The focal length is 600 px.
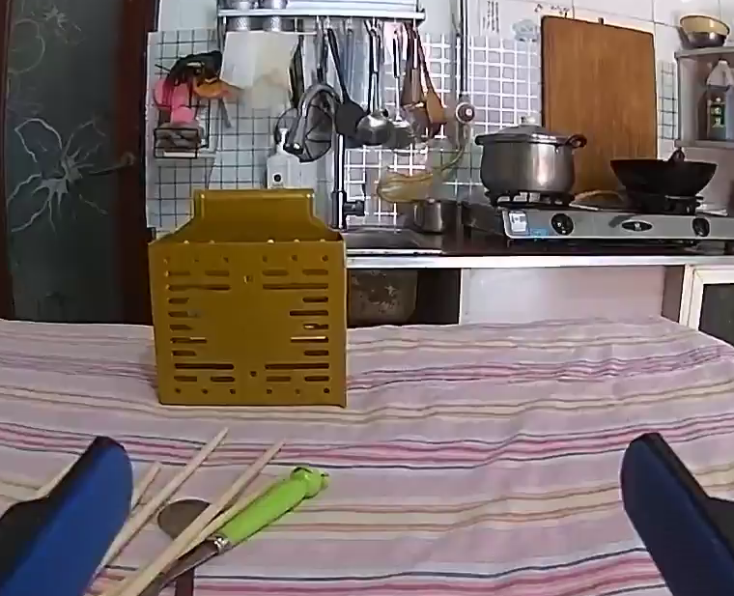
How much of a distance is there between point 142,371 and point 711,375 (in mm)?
518

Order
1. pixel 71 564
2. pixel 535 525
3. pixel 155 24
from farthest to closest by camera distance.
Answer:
1. pixel 155 24
2. pixel 535 525
3. pixel 71 564

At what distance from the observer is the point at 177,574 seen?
0.250 meters

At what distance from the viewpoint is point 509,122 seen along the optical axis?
1761 mm

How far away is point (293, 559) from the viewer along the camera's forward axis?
10.69 inches

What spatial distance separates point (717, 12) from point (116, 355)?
2.291m

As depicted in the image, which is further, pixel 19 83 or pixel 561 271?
pixel 19 83

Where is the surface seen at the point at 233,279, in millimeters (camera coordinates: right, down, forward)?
(-101, -13, 444)

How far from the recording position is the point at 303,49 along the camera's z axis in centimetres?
160.4

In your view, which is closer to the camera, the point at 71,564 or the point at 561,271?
the point at 71,564

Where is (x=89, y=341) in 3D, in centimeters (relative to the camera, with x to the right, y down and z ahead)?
(-29.4, 4.9, 58.3)

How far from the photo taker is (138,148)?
1677mm

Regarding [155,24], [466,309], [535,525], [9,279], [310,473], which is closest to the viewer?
[535,525]

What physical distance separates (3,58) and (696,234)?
2141mm

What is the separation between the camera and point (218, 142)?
1683mm

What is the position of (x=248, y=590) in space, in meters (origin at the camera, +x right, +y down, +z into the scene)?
(-0.054, 0.134, 0.245)

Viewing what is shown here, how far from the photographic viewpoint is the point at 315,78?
5.321 ft

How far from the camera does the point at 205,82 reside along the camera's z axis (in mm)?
1558

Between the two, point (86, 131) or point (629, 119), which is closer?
point (86, 131)

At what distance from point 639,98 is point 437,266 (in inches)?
44.39

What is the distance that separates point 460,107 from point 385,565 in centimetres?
160.4

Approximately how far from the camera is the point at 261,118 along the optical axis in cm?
167.8

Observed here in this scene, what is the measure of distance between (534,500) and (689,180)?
1.412m
